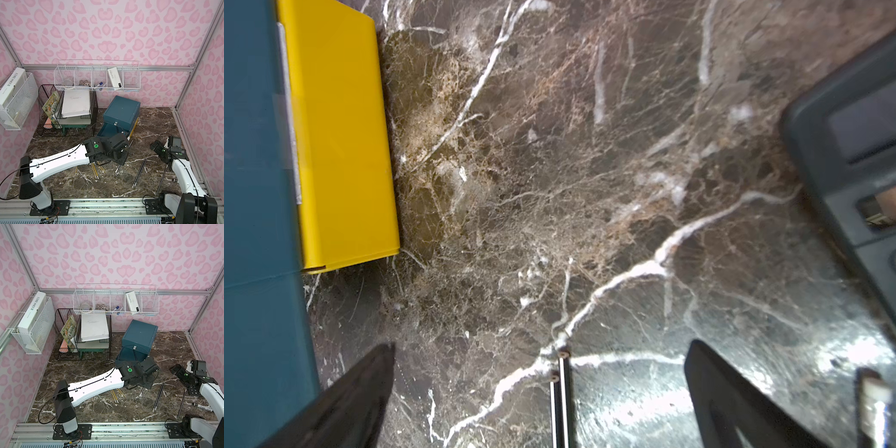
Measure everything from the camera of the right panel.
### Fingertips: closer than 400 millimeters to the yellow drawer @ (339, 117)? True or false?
true

